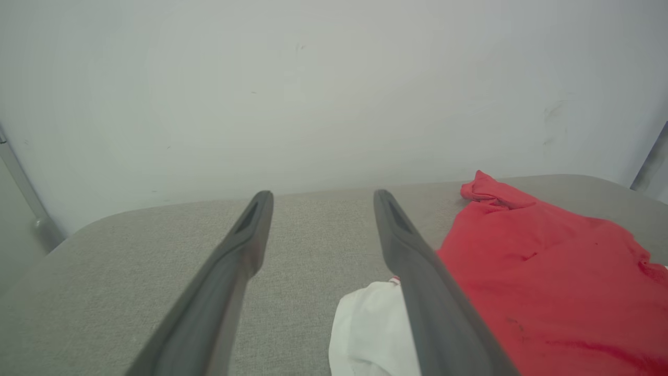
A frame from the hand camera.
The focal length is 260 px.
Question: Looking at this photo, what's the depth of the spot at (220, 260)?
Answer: 0.073 meters from the camera.

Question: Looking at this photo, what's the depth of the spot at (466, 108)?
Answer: 0.668 meters from the camera.

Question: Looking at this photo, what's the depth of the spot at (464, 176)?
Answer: 0.763 meters from the camera.

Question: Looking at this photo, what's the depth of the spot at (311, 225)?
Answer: 0.379 meters from the camera.

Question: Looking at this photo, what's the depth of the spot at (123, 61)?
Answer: 0.499 meters from the camera.

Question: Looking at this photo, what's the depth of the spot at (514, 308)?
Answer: 0.237 meters from the camera.

